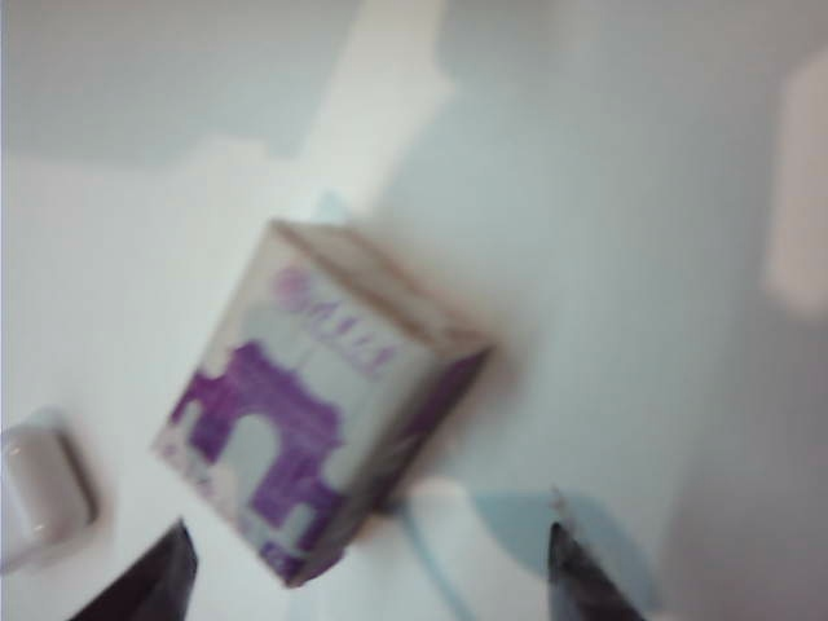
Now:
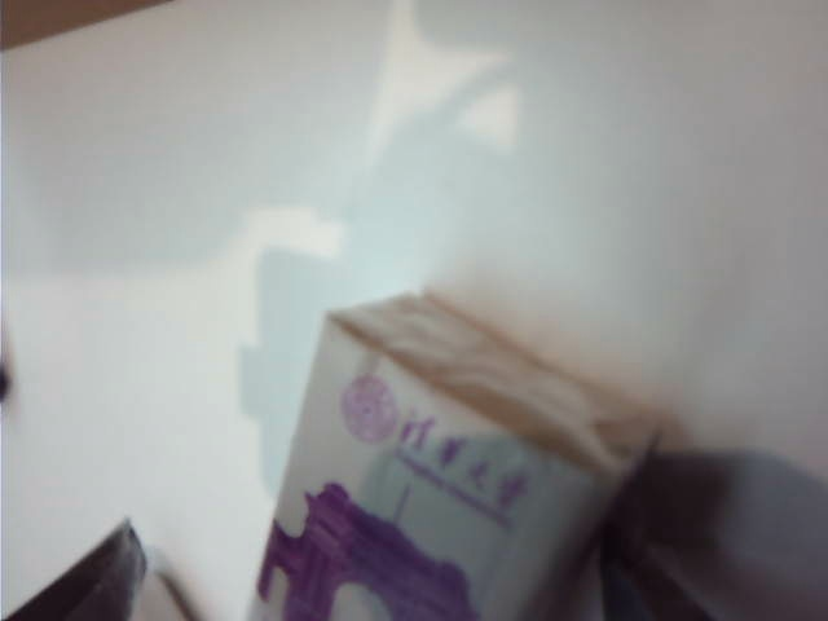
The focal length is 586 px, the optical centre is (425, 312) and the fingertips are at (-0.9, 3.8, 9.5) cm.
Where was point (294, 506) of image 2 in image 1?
[218, 355]
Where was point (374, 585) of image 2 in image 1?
[271, 416]
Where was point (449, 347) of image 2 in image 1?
[358, 263]
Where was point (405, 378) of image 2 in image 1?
[323, 274]
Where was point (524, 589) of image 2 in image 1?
[377, 424]
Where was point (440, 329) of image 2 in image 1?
[354, 251]
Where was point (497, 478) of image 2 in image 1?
[373, 348]
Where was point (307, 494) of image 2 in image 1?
[230, 347]
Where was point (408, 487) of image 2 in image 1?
[310, 348]
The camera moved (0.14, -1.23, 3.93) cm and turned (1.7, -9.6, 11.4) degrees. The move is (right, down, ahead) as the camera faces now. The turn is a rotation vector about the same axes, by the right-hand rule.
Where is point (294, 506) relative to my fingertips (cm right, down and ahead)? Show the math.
Match in image 1: (218, 355)
Lens distortion: small
Corrected for the turn = (218, 355) rotated by (-1.7, 9.6, -11.4) degrees = (336, 399)
Shift in y = 399 - 506 = -107 px
Pixels from centre = 399 - 312 = 87 px
Depth = (focal length * move down - pixels from centre * move ahead) / shift = (586 * (-1.23) - 87 * 3.93) / (-107) = (-720.78 - 341.91) / (-107) = -1062.69 / (-107) = 9.9 cm
Right of the camera = (x - centre x) * depth / focal length = (294 - 425) * 9.9 / 586 = -2.2 cm
Down from the camera = (y - centre y) * depth / focal length = (506 - 312) * 9.9 / 586 = 3.3 cm
From the fingertips = (right, down, depth) - fingertips = (-2.2, 3.3, 9.9) - (-0.9, 3.8, 9.5) = (-1.3, -0.5, 0.4) cm
Between the fingers? maybe
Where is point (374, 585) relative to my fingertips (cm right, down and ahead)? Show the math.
Match in image 1: (271, 416)
Lens distortion: small
Corrected for the turn = (271, 416) rotated by (-1.7, 9.6, -11.4) degrees = (396, 449)
Shift in y = 449 - 585 = -136 px
Pixels from centre = 449 - 312 = 137 px
Depth = (focal length * move down - pixels from centre * move ahead) / shift = (586 * (-1.23) - 137 * 3.93) / (-136) = (-720.78 - 538.41) / (-136) = -1259.19 / (-136) = 9.3 cm
Right of the camera = (x - centre x) * depth / focal length = (374 - 425) * 9.3 / 586 = -0.8 cm
Down from the camera = (y - centre y) * depth / focal length = (585 - 312) * 9.3 / 586 = 4.3 cm
From the fingertips = (right, down, depth) - fingertips = (-0.8, 4.3, 9.3) - (-0.9, 3.8, 9.5) = (0.1, 0.5, -0.2) cm
Between the fingers? yes
